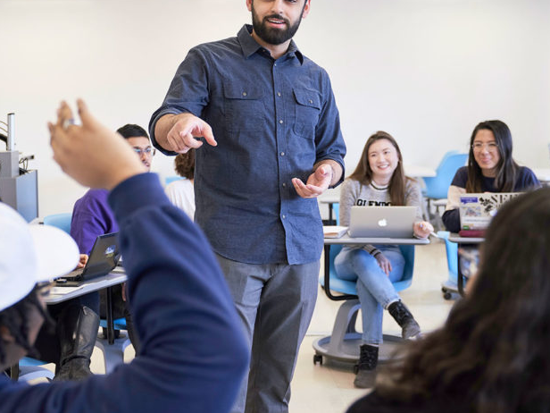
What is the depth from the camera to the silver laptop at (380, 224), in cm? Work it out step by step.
Edge pixels: (349, 219), (420, 220)
Physical size across the line of sight ~ 37.4 cm
Apparent size = sqrt((420 - 349)**2 + (220 - 219)**2) = 71 px
Focal length ~ 730 px
Depth = focal length * physical size / apparent size = 730 * 37.4 / 71 = 384.5 cm
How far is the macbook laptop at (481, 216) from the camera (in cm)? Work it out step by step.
Edge pixels: (460, 195), (517, 195)
Physical size across the line of sight ~ 27.9 cm
Apparent size = 517 - 460 = 57 px
Depth = focal length * physical size / apparent size = 730 * 27.9 / 57 = 357.3 cm
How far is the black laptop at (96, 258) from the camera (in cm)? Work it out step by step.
Edge pixels: (117, 233), (66, 286)
Physical size across the line of sight ~ 29.8 cm
Apparent size = sqrt((117 - 66)**2 + (286 - 233)**2) = 74 px
Depth = focal length * physical size / apparent size = 730 * 29.8 / 74 = 294.0 cm
